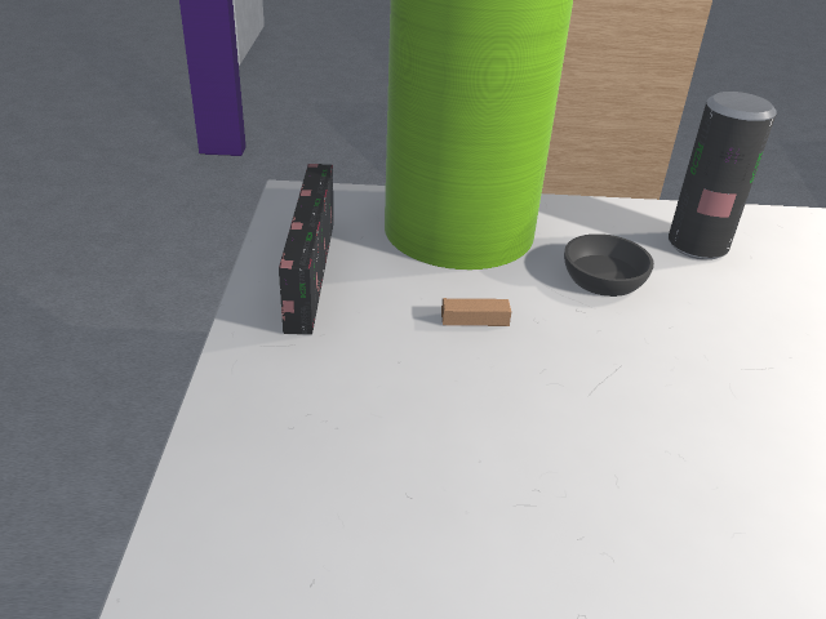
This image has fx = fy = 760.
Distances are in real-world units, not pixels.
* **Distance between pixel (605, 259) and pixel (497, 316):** 13.9 cm
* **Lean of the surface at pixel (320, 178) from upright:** 89°
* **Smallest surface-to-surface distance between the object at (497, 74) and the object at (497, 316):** 6.1 cm
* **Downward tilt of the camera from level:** 36°
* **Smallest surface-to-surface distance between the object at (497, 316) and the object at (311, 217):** 9.4 cm
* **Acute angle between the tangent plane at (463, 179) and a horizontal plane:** 90°
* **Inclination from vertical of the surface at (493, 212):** 0°
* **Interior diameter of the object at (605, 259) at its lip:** 6.6 cm
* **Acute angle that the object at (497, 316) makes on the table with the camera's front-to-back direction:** 86°
